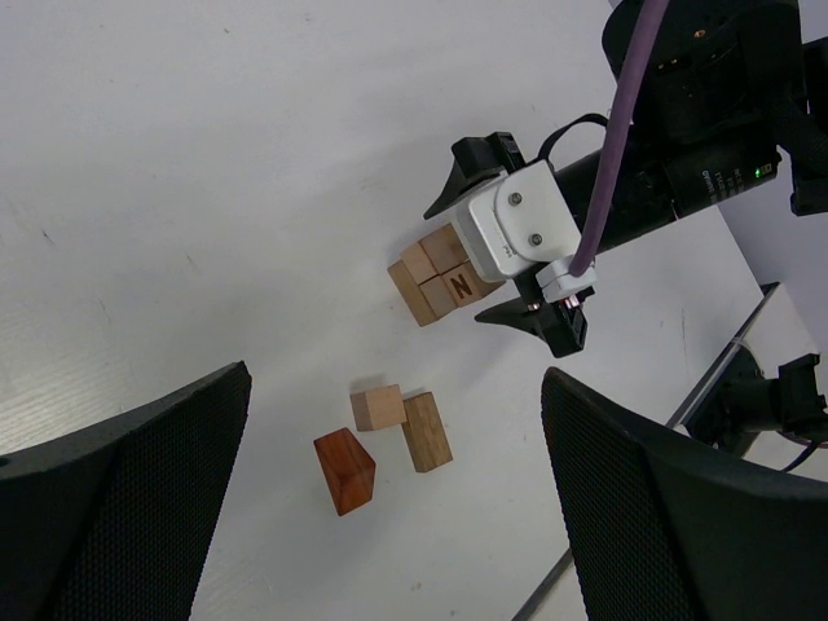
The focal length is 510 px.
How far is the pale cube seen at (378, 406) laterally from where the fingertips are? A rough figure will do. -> Left by 2 cm
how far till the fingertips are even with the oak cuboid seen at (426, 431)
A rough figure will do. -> 11 cm
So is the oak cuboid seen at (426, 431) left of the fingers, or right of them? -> Right
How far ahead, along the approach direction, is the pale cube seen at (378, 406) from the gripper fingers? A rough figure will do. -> 11 cm
